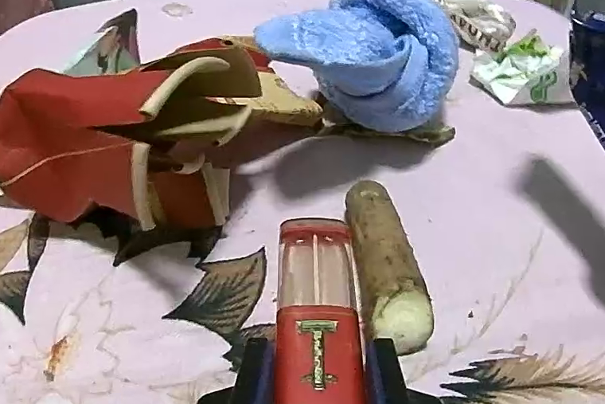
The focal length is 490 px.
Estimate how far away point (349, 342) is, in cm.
12.3
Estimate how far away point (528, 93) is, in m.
0.23
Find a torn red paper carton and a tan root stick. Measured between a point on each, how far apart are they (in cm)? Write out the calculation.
Torn red paper carton: pixel (90, 147), depth ≈ 12.6 cm
Tan root stick: pixel (388, 262), depth ≈ 13.8 cm
Difference across the image ≈ 9.0 cm
Depth difference = 13.8 - 12.6 = 1.2 cm
Total distance = √(difference across the image² + depth difference²) = √(9.0² + 1.2²) = 9.1 cm
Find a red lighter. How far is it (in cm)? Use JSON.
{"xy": [318, 322], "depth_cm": 12.6}
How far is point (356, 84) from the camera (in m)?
0.15
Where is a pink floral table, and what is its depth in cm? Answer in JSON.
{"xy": [512, 250], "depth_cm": 16.4}
